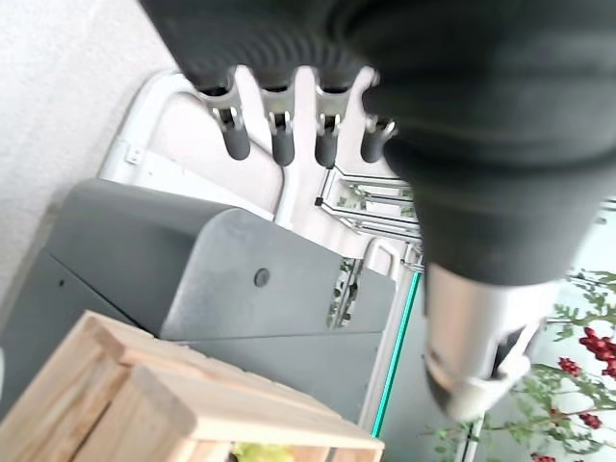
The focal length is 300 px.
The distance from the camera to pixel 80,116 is 50 cm.
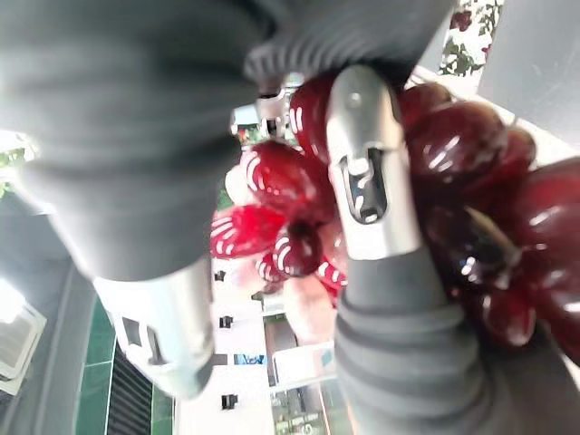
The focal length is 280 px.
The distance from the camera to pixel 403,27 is 6 cm.
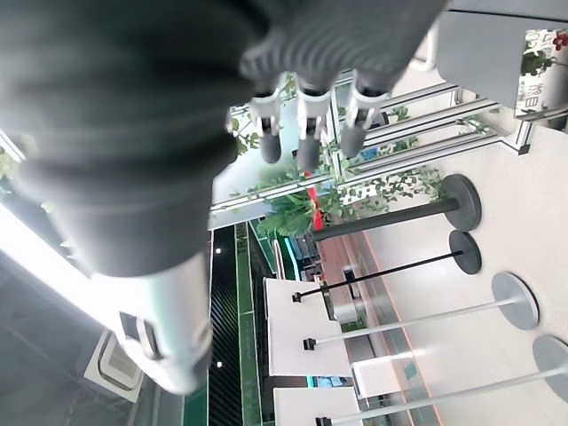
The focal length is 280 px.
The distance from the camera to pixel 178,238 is 7 cm.
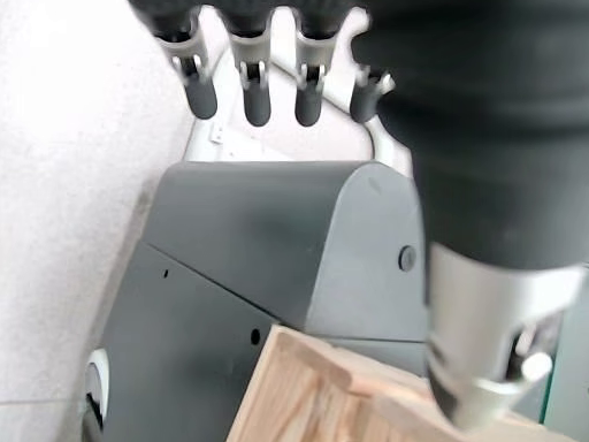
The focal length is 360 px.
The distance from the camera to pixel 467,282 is 7 cm.
